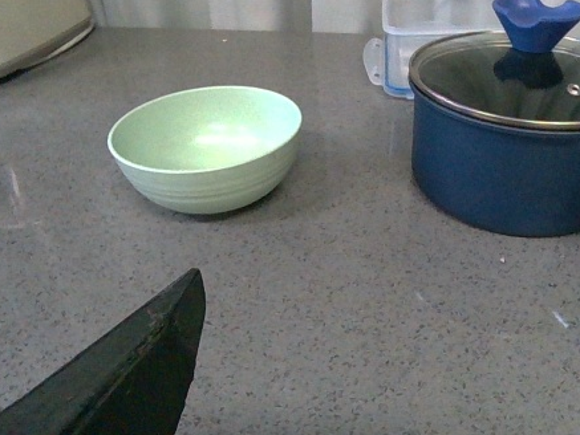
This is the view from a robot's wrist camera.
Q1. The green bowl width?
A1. 12.4cm

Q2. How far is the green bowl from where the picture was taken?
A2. 43.4cm

